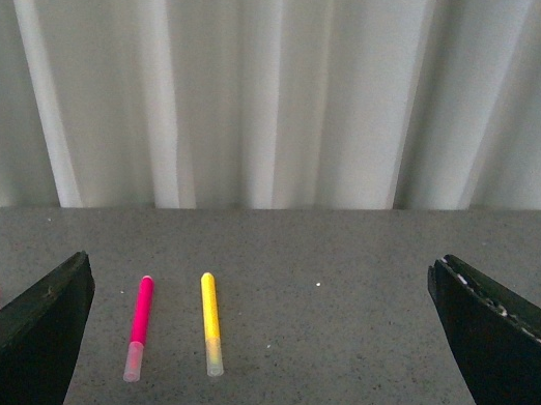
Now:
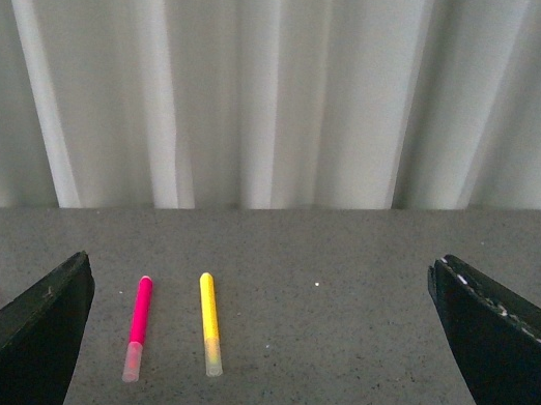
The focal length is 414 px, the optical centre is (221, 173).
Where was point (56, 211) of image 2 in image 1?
[57, 211]
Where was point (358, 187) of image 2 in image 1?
[359, 188]
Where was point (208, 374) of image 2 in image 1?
[209, 374]
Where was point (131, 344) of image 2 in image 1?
[132, 344]
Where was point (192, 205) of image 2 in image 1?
[193, 205]
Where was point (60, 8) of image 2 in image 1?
[62, 8]
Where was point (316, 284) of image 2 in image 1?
[317, 284]
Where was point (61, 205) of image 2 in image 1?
[62, 205]
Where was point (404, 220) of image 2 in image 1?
[405, 220]
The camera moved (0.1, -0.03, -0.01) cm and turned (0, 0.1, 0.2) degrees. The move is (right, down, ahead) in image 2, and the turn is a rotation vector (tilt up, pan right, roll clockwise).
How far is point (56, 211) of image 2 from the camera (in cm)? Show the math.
Same point in image 1: (57, 211)
Lens distortion: small
With the camera's turn undone = (57, 211) rotated by (0, -0.1, -0.2) degrees = (56, 212)
Parallax in y = 212 - 211 = 1 px, too small to triangulate
Depth: about 66.3 cm
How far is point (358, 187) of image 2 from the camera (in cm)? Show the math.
Same point in image 1: (359, 188)
Lens distortion: small
With the camera's turn undone = (359, 188) rotated by (0, -0.1, -0.2) degrees = (358, 188)
Parallax in y = 188 - 187 = 1 px, too small to triangulate
Depth: about 66.0 cm
